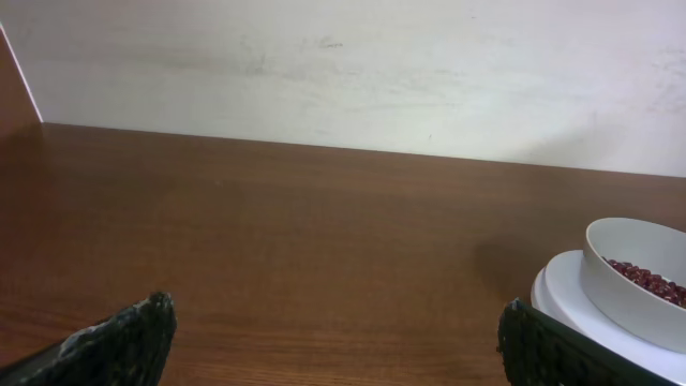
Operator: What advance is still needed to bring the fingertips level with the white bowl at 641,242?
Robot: approximately 18.9 cm
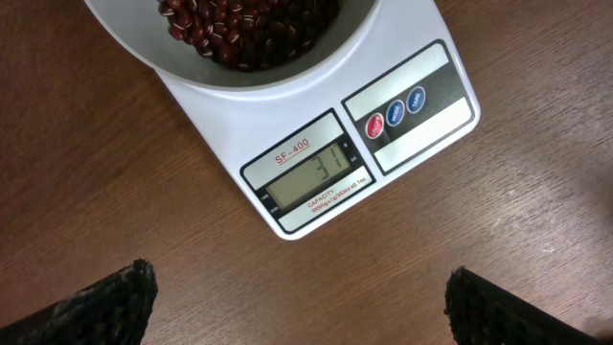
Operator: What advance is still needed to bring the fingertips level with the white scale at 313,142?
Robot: approximately 10.7 cm
